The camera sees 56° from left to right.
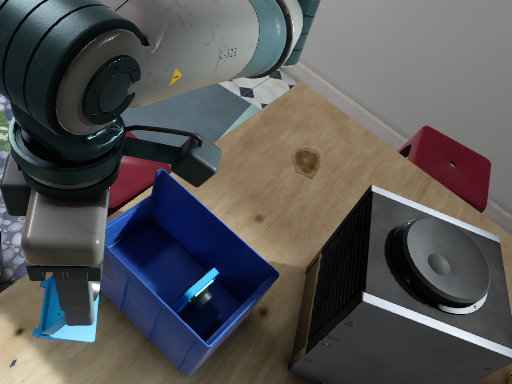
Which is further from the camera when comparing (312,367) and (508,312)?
(312,367)

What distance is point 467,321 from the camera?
0.571m

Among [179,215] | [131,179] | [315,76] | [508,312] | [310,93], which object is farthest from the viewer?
[315,76]

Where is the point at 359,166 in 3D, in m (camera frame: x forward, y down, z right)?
(1.054, -0.056, 0.226)

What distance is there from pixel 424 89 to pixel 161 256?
1652 millimetres

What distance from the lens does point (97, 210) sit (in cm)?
31.6

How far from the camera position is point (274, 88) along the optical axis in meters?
2.312

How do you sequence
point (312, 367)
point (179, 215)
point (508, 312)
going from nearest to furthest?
point (508, 312)
point (312, 367)
point (179, 215)

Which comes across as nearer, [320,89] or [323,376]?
[323,376]

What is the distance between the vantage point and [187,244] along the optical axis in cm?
76.7

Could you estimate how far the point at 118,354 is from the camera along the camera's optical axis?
2.144 ft

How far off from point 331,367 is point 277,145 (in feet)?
1.589

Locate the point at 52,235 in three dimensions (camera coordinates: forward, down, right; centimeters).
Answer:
(29.7, 2.7, -12.5)

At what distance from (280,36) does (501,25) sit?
1675 mm

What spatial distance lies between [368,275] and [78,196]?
36.8 centimetres

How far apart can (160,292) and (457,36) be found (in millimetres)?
1659

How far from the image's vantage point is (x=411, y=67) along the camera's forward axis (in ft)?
6.703

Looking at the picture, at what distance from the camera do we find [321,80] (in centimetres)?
231.6

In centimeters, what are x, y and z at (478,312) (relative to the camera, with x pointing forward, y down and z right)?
(58.5, 14.6, 27.0)

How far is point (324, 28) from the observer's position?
2.181 meters

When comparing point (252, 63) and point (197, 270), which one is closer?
point (252, 63)

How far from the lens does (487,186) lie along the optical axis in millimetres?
1588

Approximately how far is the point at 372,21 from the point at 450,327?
174.1 cm
